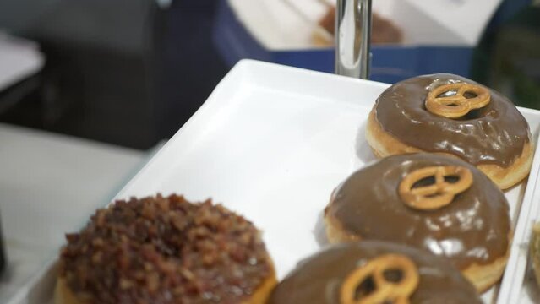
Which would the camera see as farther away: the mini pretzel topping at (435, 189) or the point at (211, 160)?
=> I'd go with the point at (211, 160).
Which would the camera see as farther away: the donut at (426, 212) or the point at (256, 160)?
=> I'd go with the point at (256, 160).
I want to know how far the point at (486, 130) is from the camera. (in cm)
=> Close to 59.7 cm.
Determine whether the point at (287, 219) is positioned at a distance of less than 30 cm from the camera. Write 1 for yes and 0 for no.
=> 0
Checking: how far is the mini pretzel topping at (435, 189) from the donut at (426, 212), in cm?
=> I get 1.4 cm.
